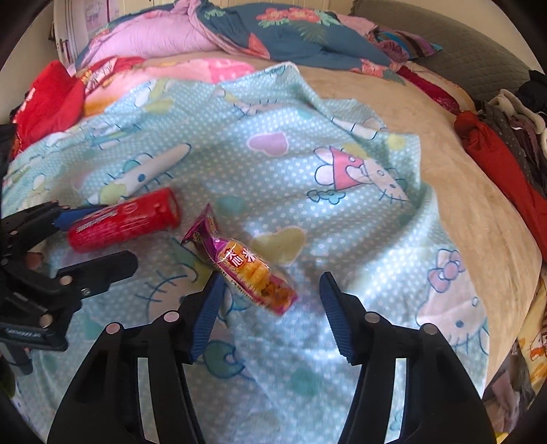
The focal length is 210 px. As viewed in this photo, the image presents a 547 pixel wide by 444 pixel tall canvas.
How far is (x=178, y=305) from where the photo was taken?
0.11 metres

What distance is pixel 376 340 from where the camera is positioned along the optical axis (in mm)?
60

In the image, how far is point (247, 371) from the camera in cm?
9.5

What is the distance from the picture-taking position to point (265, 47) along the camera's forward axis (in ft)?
1.47

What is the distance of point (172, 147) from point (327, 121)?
6.54 inches

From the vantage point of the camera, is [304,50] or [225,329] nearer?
[225,329]

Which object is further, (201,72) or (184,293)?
(201,72)

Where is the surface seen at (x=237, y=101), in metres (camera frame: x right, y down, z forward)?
(-0.040, -0.142, 0.210)

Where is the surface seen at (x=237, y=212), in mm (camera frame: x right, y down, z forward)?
(-25, -8, 149)

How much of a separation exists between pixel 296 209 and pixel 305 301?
0.214 ft

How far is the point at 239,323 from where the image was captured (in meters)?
0.11

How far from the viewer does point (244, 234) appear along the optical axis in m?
0.14

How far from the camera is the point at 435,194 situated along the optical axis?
0.535 feet

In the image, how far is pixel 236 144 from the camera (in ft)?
0.56

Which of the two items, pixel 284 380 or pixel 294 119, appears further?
pixel 294 119

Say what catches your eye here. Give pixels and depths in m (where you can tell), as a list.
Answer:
- red garment (48, 102)
- beige blanket (455, 191)
- tube (127, 222): 0.114 m

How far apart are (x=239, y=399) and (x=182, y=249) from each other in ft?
0.33

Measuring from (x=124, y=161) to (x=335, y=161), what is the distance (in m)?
0.20
